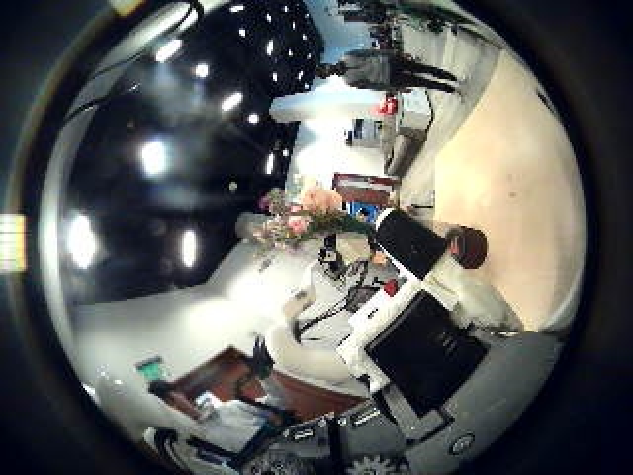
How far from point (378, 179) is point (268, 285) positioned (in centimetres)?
387.5

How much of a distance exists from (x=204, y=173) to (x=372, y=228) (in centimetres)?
340.4

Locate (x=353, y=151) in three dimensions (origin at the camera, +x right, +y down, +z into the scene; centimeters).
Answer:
(130.2, -261.3, 428.5)

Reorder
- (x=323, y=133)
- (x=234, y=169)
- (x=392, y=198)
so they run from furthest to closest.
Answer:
(x=323, y=133), (x=234, y=169), (x=392, y=198)

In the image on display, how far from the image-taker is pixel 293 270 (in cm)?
278.2

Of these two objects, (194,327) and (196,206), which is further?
(196,206)

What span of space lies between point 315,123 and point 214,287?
619.2 cm

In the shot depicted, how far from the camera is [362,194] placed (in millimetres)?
4080

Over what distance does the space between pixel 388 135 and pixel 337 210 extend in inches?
136.93

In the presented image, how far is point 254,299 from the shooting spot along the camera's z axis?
7.369ft

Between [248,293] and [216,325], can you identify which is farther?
[248,293]

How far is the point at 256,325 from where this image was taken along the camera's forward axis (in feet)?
5.88

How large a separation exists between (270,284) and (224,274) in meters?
1.04

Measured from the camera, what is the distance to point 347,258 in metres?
0.42

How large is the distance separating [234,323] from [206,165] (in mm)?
2982

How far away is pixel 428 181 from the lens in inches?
74.41

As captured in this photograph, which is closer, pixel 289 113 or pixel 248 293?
pixel 248 293

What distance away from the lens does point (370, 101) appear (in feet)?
8.56

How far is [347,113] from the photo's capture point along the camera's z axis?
3.21 meters

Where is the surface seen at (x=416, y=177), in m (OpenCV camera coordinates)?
(2.023, -1.101, 2.421)

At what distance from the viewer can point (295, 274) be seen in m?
2.69

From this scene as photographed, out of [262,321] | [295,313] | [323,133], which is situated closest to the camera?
[295,313]

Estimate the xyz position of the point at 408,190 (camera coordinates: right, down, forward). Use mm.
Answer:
(2123, -945, 2873)
